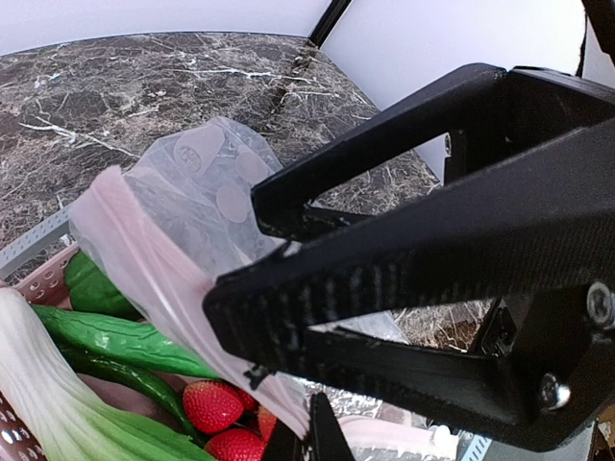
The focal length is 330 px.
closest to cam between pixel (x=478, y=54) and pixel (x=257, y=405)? pixel (x=257, y=405)
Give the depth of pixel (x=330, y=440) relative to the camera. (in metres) about 0.065m
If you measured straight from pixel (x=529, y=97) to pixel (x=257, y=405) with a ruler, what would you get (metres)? about 0.223m
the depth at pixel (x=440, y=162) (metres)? about 0.672m
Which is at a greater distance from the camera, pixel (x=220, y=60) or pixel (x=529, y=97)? pixel (x=220, y=60)
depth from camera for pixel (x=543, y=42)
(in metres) about 0.438m
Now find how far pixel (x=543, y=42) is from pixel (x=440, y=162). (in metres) about 0.353m
